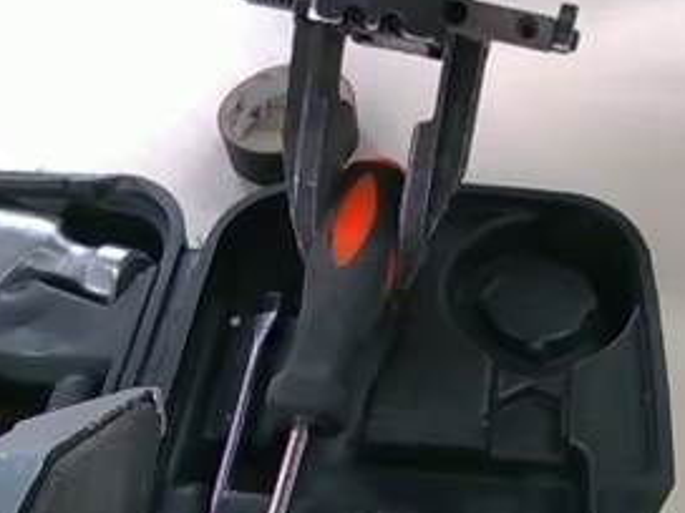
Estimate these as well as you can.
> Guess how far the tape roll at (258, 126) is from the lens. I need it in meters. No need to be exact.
0.36 m
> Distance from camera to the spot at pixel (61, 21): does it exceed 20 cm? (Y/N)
Y
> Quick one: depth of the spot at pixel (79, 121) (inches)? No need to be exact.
15 in
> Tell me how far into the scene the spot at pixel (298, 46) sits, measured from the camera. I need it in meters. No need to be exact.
0.26 m
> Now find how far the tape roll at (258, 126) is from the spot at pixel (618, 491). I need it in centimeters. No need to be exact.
18 cm
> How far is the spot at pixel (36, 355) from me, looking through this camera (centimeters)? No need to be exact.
30 cm
